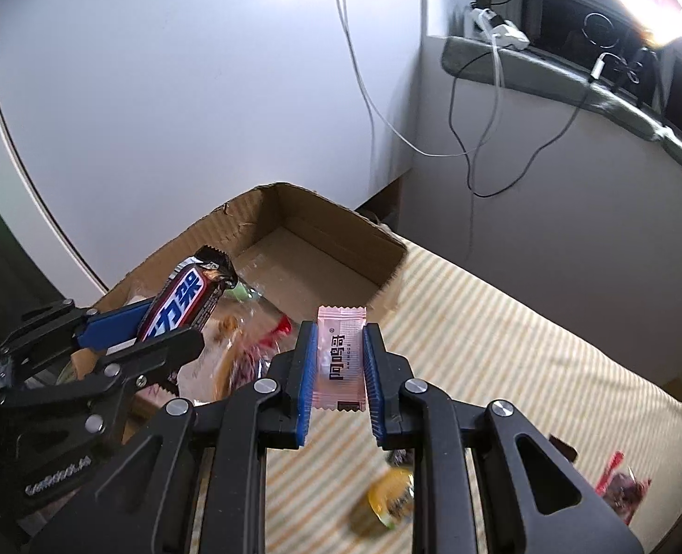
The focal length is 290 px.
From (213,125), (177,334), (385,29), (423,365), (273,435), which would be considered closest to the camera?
(273,435)

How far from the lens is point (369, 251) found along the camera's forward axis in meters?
0.239

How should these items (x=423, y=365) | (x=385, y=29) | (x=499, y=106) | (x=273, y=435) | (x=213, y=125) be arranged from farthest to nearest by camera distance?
(x=499, y=106), (x=385, y=29), (x=213, y=125), (x=423, y=365), (x=273, y=435)

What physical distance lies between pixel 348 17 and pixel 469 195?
0.422 m

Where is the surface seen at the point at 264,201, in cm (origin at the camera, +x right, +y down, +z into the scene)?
(-7.8, -7.6, 27.8)

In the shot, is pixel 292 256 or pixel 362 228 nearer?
pixel 362 228

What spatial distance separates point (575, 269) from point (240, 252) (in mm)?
615

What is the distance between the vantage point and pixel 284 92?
282mm

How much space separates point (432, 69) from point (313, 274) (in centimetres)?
46.0

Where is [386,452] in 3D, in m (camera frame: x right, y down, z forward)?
(0.032, 0.123, 0.172)

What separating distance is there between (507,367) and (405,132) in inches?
19.26

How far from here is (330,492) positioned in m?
0.154

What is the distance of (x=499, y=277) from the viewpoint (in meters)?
0.613

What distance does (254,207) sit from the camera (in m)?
0.275

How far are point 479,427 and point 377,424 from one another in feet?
0.096

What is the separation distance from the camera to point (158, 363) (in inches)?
3.79

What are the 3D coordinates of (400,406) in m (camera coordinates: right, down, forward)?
(0.017, 0.038, 0.076)

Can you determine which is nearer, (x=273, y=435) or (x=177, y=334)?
(x=273, y=435)

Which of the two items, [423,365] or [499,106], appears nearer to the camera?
[423,365]

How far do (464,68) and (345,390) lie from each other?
52.8 centimetres

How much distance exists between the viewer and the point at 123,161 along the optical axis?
0.619 feet

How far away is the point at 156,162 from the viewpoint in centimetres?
21.7

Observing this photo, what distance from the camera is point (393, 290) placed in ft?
0.677
